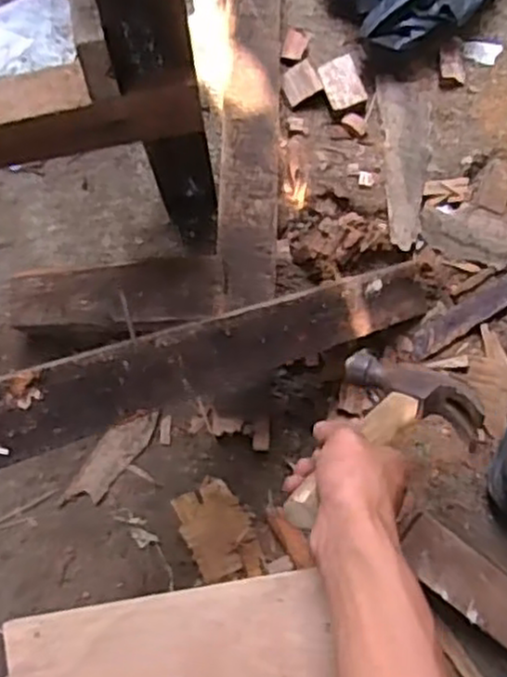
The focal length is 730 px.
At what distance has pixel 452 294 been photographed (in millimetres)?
811

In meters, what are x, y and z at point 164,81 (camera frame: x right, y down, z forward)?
(-0.067, -0.192, 0.567)

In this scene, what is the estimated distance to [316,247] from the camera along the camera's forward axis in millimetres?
808

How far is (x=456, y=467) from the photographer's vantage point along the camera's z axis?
2.521ft

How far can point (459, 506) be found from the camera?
2.451ft

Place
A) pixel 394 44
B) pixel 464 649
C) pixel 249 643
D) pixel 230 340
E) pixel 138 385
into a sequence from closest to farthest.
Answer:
pixel 249 643 < pixel 138 385 < pixel 230 340 < pixel 464 649 < pixel 394 44

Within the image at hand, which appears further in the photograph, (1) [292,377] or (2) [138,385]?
(1) [292,377]

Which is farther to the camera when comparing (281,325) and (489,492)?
(489,492)

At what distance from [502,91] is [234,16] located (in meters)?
0.311

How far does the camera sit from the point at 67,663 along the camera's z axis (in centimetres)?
49.8

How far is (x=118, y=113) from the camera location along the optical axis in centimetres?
58.0

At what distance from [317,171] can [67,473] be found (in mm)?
427

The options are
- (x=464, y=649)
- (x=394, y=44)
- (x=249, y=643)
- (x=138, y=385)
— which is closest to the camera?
(x=249, y=643)

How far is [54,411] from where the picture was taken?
505mm

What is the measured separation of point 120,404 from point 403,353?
0.368 m

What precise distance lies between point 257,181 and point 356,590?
1.623 feet

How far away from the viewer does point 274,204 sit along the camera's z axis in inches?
30.77

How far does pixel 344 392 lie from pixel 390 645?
42.3 cm

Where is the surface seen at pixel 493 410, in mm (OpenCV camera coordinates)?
(255, 77, 768)

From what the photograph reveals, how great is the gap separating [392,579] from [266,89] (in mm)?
575

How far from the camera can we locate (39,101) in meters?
0.559

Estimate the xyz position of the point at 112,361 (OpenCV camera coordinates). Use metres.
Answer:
(-0.103, 0.017, 0.538)

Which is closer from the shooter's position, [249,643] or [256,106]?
[249,643]
